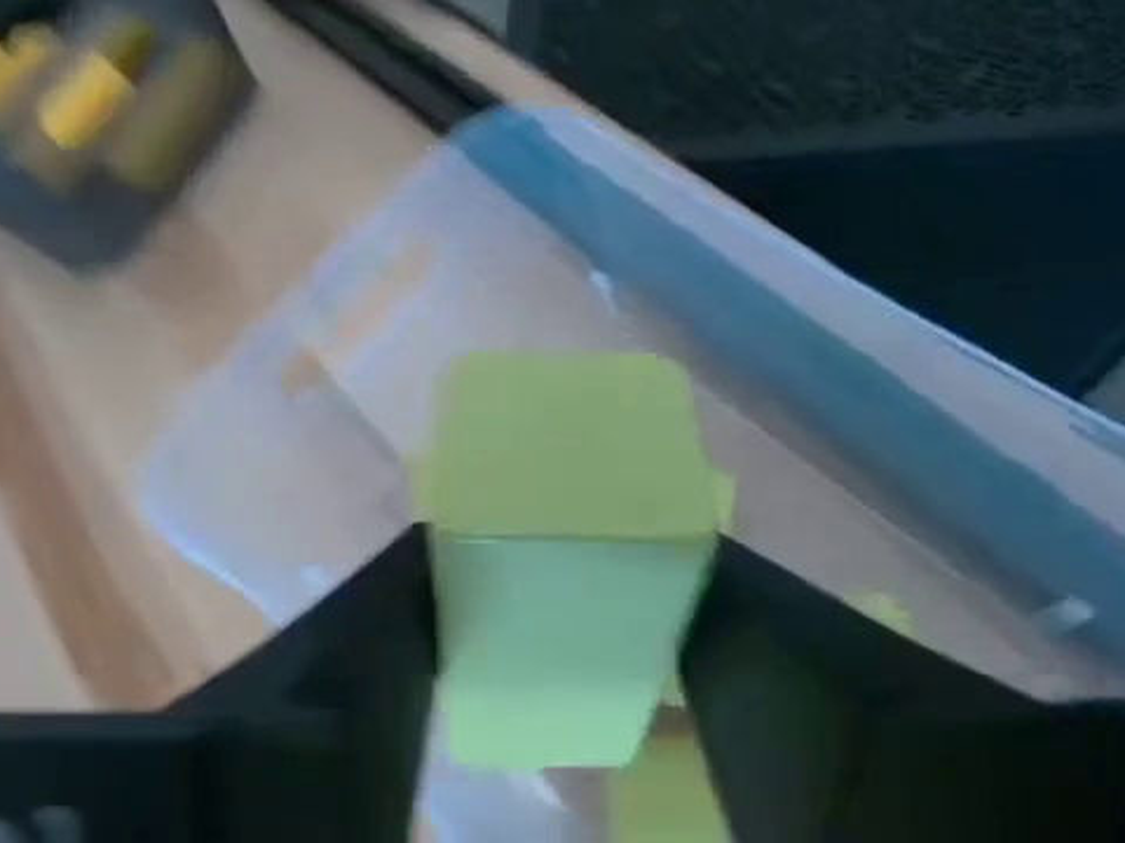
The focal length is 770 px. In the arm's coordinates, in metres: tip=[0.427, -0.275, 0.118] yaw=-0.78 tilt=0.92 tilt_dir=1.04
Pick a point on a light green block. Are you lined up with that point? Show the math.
Light green block: at (566, 556)
Where the gripper would land, going straight down: (549, 557)
Offset right in the picture ≈ 0.006 m
Offset up in the picture ≈ -0.009 m
Picture right, in the arm's axes = (cos(yaw), sin(yaw)) = (cos(-0.78), sin(-0.78)) = (0.711, -0.703)
Picture up, in the arm's axes = (-sin(yaw), cos(yaw)) = (0.703, 0.711)
Move = offset right × picture right + offset up × picture up = 0.006 × (0.711, -0.703) + (-0.009) × (0.703, 0.711) = (-0.002, -0.011) m
Goal = tip + move = (0.427, -0.275) + (-0.002, -0.011) = (0.425, -0.286) m
Length of the move = √((-0.002)² + (-0.011)²) = 0.011 m
Lined up (within 0.02 m)? 0.011 < 0.02, so yes
